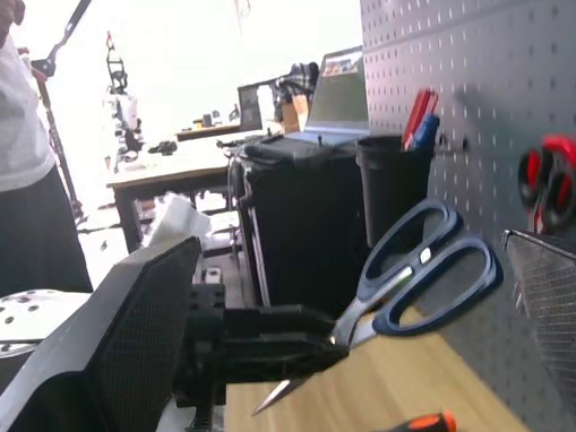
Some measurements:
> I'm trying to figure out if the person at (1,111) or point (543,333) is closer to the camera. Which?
point (543,333)
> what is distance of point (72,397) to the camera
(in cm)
6.2 cm
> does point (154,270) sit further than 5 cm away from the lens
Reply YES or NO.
YES
